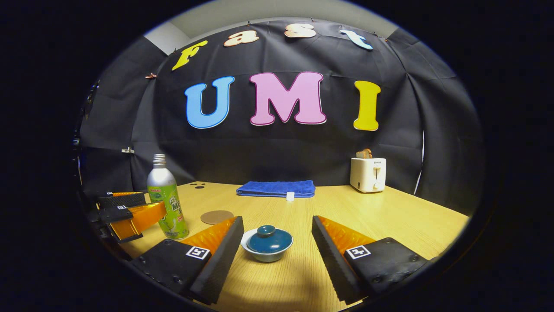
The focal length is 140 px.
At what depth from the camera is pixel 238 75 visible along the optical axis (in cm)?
62.9

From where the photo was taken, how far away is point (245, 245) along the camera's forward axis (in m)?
0.15

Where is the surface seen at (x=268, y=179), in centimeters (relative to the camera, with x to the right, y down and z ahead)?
(-5.1, 12.3, 76.3)

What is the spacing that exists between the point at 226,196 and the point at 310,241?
44.0 centimetres

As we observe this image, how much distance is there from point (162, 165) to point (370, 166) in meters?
0.65

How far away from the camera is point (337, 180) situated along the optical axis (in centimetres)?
70.8

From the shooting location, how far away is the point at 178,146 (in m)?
0.78

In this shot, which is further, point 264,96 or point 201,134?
point 201,134

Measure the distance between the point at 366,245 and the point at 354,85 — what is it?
2.581 ft

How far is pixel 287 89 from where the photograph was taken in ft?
2.05

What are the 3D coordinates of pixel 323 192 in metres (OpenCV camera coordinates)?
(0.216, 0.172, 0.610)

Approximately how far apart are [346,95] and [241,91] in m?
0.56

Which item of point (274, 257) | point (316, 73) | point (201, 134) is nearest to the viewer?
point (274, 257)

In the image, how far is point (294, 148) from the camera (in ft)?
2.30

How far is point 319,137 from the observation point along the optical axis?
667 mm

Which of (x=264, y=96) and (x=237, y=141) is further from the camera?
(x=237, y=141)

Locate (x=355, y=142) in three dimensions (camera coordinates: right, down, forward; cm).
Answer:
(40.4, -9.9, 64.0)

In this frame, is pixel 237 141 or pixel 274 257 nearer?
pixel 274 257

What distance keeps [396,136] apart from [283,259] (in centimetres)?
83.6

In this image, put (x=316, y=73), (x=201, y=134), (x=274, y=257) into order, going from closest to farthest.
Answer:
(x=274, y=257) < (x=316, y=73) < (x=201, y=134)

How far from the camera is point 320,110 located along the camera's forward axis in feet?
2.05

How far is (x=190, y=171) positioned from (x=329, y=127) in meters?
0.91

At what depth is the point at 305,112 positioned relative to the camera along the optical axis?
642mm
